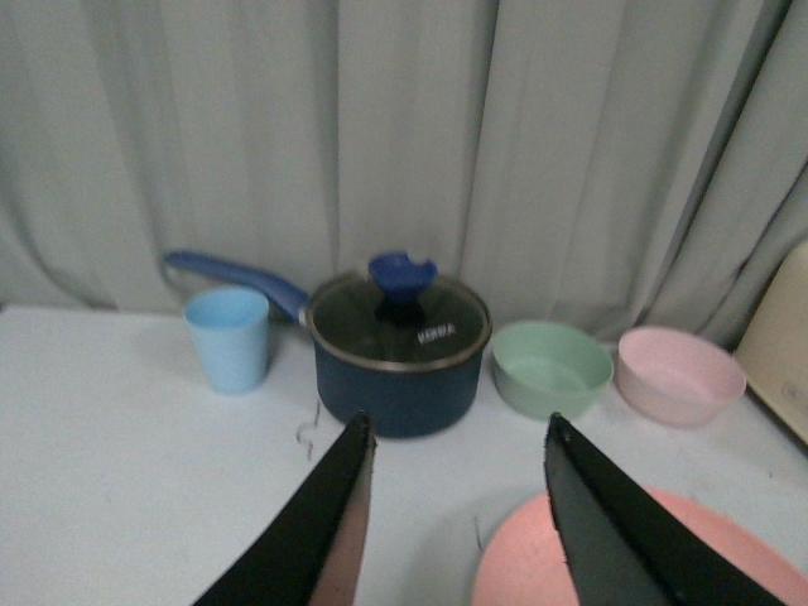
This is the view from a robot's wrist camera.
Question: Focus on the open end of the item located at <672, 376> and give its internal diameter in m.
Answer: approximately 0.108 m

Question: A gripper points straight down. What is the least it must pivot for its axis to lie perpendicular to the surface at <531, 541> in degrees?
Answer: approximately 28 degrees

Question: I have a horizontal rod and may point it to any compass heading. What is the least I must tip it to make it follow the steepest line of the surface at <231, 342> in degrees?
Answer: approximately 81 degrees

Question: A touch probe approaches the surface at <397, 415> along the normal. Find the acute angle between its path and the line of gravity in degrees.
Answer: approximately 81 degrees

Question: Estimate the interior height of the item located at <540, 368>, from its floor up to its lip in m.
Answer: approximately 0.045 m

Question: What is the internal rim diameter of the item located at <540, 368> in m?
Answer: approximately 0.107 m

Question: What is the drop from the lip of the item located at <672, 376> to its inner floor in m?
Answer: approximately 0.045 m

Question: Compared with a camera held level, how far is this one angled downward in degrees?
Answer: approximately 30 degrees

